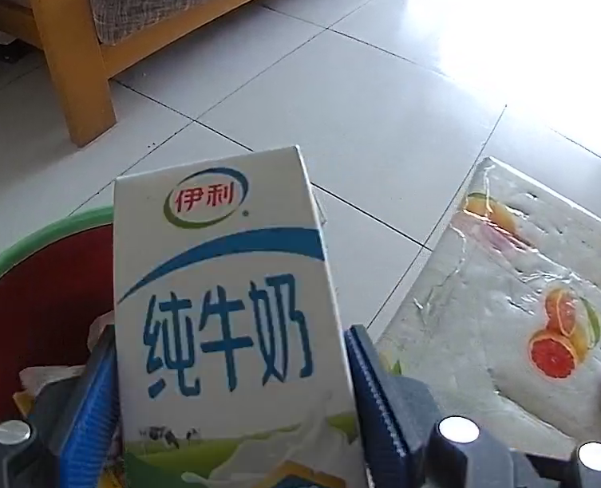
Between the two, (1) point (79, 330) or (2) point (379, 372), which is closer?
(2) point (379, 372)

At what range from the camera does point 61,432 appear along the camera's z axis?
7.6 cm

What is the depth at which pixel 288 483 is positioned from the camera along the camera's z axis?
0.302 feet

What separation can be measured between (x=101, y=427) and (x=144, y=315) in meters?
0.028

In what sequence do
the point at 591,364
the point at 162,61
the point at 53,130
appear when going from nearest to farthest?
the point at 591,364 → the point at 53,130 → the point at 162,61

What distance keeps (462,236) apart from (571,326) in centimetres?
11.2

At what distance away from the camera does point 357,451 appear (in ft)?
0.310

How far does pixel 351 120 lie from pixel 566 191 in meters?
0.556

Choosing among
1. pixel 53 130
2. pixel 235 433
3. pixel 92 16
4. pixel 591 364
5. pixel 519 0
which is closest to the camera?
pixel 235 433

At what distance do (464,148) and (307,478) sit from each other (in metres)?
1.126

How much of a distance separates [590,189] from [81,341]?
1.168m

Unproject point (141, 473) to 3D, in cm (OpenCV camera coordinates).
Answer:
(-3.2, 4.9, 9.2)

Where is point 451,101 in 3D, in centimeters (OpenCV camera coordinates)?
(40.9, -37.0, 122.8)

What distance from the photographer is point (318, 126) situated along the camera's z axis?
43.99 inches

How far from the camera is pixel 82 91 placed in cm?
94.3

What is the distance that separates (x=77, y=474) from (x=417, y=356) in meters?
0.257

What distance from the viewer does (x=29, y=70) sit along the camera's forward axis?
1218 mm

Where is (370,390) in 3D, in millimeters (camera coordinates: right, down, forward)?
(15, 29, 96)

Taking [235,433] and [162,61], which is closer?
[235,433]

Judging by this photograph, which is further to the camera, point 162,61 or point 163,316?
point 162,61

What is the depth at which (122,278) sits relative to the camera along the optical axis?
4.37 inches

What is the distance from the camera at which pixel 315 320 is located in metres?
0.106

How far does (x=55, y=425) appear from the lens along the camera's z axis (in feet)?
0.256
